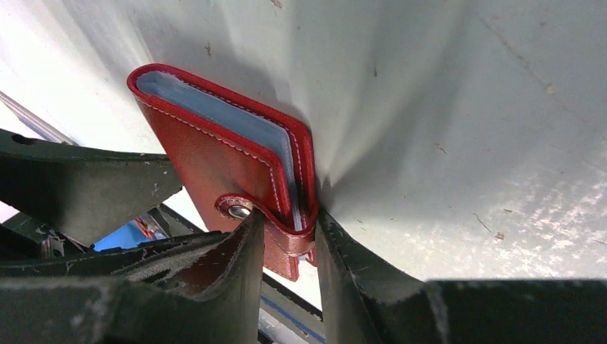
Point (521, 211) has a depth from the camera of 83 mm.
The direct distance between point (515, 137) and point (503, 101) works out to 8 mm.
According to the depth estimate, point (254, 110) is 112 mm from the camera.
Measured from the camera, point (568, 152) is 66 mm away.
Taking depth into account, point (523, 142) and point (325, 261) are 61 mm apart.
